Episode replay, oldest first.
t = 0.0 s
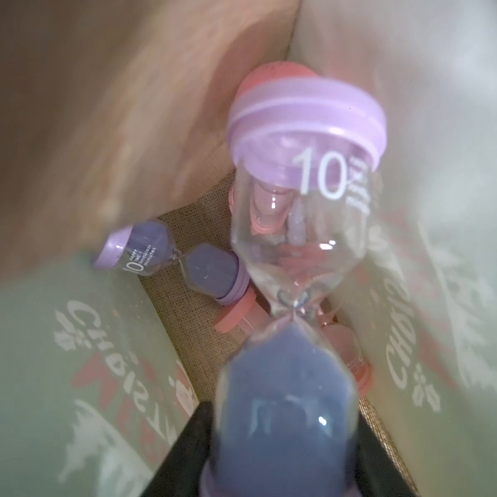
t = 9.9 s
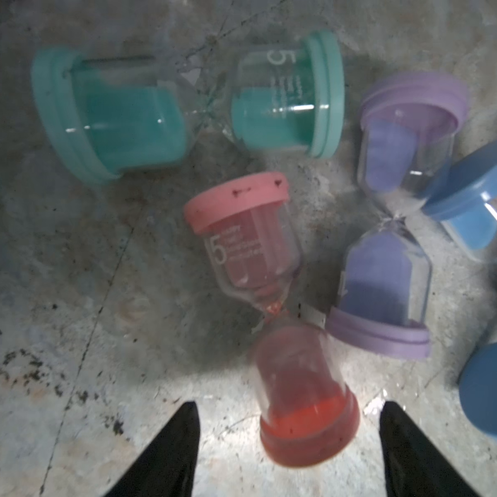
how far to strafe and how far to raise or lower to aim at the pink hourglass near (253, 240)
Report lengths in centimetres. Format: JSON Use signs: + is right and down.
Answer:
{"right_cm": -1.3, "down_cm": -4.5}
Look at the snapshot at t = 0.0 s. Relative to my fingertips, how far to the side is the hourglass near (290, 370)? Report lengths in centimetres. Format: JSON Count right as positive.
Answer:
{"right_cm": 0.4}
